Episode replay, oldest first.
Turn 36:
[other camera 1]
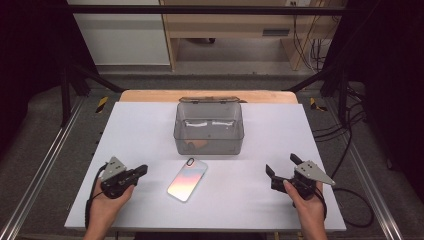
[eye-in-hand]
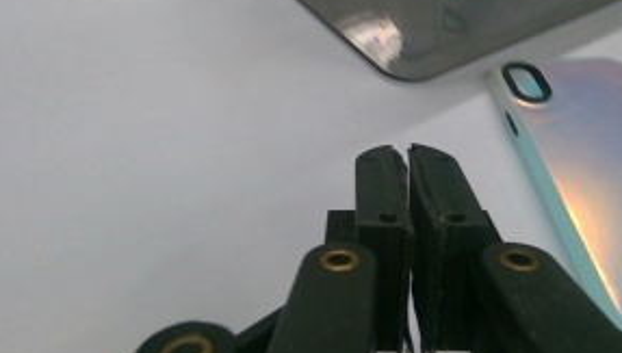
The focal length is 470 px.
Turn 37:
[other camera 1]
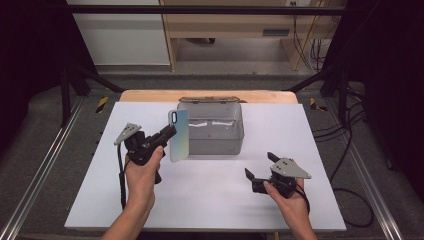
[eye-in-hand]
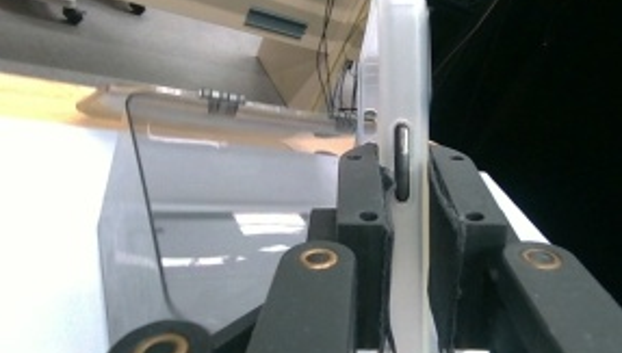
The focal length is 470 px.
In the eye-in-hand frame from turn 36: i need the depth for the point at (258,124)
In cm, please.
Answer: 21.7 cm.
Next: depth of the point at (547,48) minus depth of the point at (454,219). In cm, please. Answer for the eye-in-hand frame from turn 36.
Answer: 17.7 cm.
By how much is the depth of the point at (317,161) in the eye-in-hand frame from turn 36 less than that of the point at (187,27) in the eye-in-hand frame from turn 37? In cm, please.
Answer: 196.2 cm.
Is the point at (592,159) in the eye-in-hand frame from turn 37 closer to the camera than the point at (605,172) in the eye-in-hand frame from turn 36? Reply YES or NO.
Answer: NO.
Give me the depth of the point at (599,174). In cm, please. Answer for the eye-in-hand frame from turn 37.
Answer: 122.1 cm.
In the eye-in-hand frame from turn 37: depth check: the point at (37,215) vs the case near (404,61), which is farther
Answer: The point at (37,215).
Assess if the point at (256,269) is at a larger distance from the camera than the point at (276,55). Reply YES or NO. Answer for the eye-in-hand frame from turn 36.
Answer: NO.
